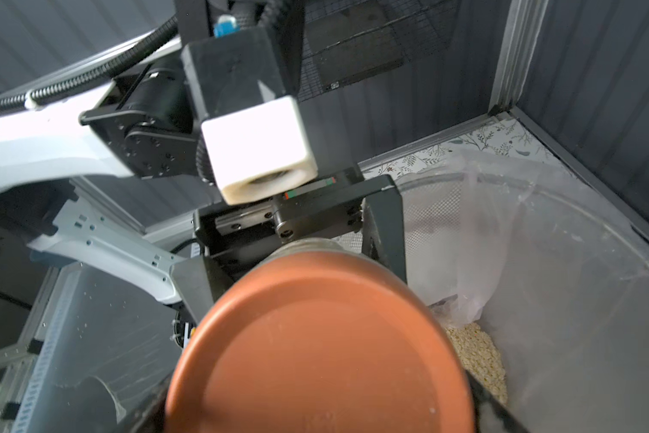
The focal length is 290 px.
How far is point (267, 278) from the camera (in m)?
0.070
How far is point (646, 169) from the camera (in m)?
0.465
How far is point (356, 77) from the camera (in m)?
0.458
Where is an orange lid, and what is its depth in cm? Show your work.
Location: (320, 383)
Endpoints: (176, 367), (460, 367)
Apparent span = 460 - 176 = 284 px
Real span ≈ 7.0 cm
Distance from the camera = focal length · real span / apparent span = 290 · 7.0 / 284 = 7.1 cm
